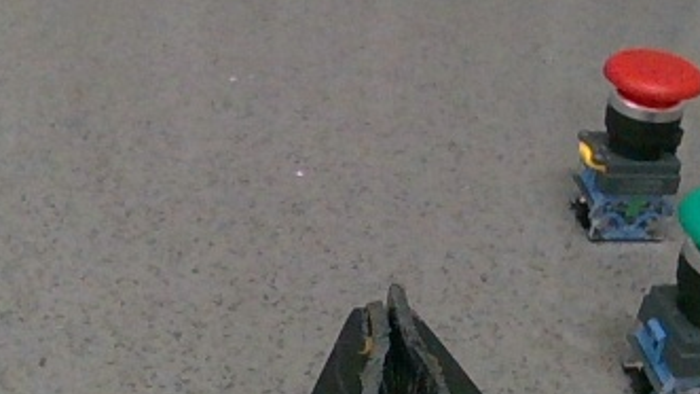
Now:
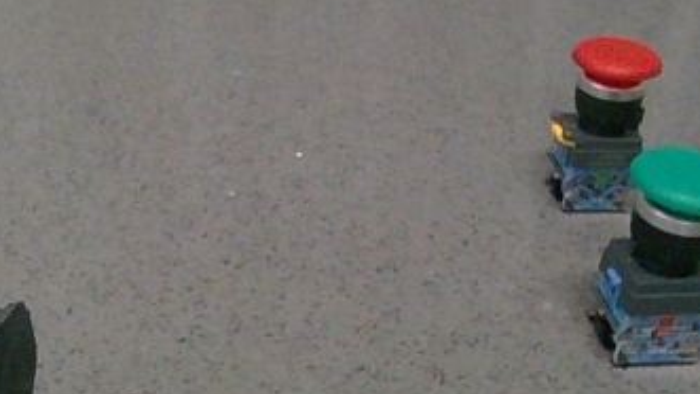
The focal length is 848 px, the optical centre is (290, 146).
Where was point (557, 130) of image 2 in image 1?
[585, 151]
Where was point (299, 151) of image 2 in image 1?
[299, 170]
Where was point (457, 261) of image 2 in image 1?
[476, 301]
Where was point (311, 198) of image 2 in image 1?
[313, 225]
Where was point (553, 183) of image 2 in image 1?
[578, 207]
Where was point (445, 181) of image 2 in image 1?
[459, 204]
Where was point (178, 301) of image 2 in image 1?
[164, 350]
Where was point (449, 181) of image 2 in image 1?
[464, 204]
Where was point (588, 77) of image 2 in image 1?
[621, 95]
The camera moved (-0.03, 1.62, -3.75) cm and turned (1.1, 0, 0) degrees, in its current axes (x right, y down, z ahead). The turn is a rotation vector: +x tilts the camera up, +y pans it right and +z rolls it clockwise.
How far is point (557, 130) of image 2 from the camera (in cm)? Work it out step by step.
Same point in image 1: (585, 151)
Lens distortion: small
With the camera's turn undone = (585, 151) rotated by (-1.1, 0, 0) degrees = (585, 167)
Shift in y = 167 − 130 = 37 px
Pixels from centre = 167 − 146 = 21 px
Depth = (focal length × move down − pixels from centre × move ahead) ÷ shift = (848 × 1.62 − 21 × (-3.75)) ÷ 37 = (1373.76 − (-78.75)) ÷ 37 = 1452.51 ÷ 37 = 39.3 cm
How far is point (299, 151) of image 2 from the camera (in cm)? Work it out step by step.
Same point in image 1: (299, 170)
Lens distortion: small
With the camera's turn undone = (299, 170) rotated by (-1.1, 0, 0) degrees = (299, 186)
Shift in y = 186 − 151 = 35 px
Pixels from centre = 186 − 146 = 40 px
Depth = (focal length × move down − pixels from centre × move ahead) ÷ shift = (848 × 1.62 − 40 × (-3.75)) ÷ 35 = (1373.76 − (-150)) ÷ 35 = 1523.76 ÷ 35 = 43.5 cm
